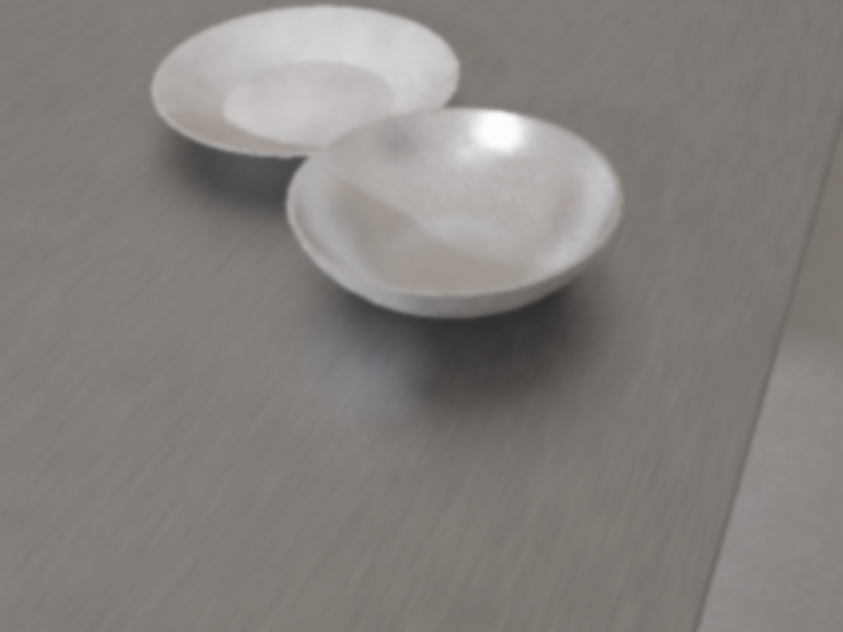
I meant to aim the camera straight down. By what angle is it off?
51°
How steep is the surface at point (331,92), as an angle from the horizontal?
0°
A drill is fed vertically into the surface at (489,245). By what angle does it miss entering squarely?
0°
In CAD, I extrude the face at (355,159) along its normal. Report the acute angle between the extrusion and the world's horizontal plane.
31°
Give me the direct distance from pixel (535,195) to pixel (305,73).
20.1 cm
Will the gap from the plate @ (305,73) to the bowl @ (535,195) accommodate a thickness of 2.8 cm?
nope
